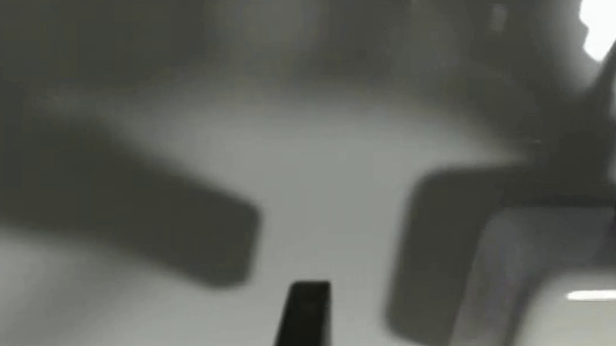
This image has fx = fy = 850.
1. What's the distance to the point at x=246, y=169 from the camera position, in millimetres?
The depth is 166 millimetres.
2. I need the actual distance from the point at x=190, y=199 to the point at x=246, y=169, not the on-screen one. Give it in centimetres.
Best guess: 1.2 centimetres.
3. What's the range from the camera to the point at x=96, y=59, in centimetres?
Roughly 15.1 centimetres.
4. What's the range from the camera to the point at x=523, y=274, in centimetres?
Close to 16.3 centimetres.
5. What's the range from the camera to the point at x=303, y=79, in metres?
0.158 metres or so.
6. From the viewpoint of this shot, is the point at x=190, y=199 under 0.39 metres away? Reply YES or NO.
YES
